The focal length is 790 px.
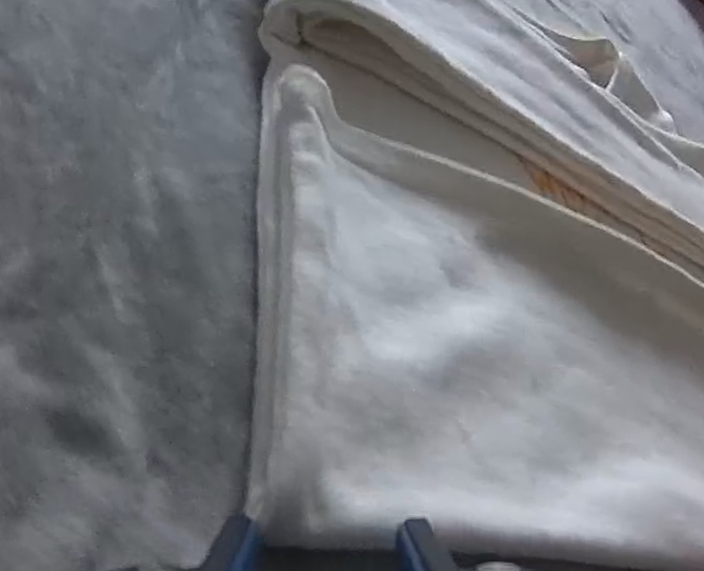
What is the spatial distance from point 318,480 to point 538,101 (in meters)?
0.248

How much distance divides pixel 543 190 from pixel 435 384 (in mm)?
151

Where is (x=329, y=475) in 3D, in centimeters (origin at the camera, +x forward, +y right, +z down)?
(16.9, -0.5, 4.2)

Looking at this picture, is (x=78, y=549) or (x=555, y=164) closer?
(x=78, y=549)

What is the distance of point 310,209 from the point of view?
20.2 centimetres

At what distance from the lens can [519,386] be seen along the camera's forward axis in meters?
0.234

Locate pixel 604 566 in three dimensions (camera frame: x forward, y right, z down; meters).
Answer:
(0.221, 0.078, 0.084)

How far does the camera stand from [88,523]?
0.138 m

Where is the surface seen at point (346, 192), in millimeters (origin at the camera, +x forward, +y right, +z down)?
(230, -1, -27)

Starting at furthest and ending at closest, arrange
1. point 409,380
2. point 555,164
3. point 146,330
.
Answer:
point 555,164 → point 409,380 → point 146,330

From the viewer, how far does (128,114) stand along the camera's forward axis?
0.655 ft

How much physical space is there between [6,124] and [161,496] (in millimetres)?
96

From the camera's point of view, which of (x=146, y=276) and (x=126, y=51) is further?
(x=126, y=51)

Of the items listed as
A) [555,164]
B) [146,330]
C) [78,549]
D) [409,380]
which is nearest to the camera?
[78,549]

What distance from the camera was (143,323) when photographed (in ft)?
0.558

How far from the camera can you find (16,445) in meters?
0.137

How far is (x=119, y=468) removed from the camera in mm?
148

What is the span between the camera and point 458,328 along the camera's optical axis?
22.6 cm

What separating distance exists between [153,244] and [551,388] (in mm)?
135

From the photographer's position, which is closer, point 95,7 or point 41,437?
point 41,437

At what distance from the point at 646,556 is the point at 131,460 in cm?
16.7

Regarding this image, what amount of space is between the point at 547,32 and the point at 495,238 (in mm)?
241

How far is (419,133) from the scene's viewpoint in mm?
284
